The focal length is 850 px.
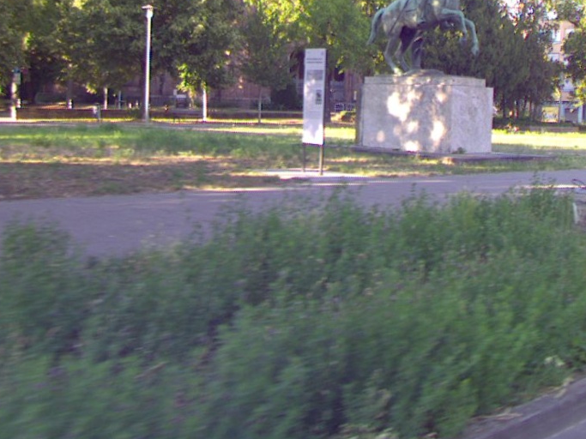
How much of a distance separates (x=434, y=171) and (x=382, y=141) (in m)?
5.43

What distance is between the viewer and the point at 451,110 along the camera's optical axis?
62.1 ft

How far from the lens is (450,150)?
19.0m

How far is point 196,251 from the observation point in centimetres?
715

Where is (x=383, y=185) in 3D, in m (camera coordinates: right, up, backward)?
(1.37, 0.49, -12.74)

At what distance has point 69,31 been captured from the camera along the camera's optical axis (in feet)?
136

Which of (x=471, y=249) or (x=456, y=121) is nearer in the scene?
(x=471, y=249)

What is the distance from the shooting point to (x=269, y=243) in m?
6.22

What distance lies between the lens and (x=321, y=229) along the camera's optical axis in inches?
223

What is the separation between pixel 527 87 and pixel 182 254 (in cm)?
6829

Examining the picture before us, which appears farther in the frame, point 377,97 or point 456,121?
point 377,97

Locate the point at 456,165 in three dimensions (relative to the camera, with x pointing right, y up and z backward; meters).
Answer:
(3.14, 0.99, -16.20)

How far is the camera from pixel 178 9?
41046mm

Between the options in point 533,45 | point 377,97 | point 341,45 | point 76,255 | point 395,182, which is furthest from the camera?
point 533,45

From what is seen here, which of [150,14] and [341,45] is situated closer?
[150,14]

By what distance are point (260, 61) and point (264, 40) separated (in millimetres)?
2048

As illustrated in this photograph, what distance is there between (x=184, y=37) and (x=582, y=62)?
46.7 m

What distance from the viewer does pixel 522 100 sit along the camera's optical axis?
71425mm

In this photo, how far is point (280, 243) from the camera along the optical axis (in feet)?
19.5

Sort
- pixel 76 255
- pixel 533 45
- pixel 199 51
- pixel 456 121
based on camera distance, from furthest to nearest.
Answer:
1. pixel 533 45
2. pixel 199 51
3. pixel 456 121
4. pixel 76 255

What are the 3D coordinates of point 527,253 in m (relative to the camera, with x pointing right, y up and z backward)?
(1.92, -0.26, -7.01)

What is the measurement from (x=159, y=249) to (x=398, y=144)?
14.1 meters

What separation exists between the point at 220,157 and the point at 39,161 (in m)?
3.50
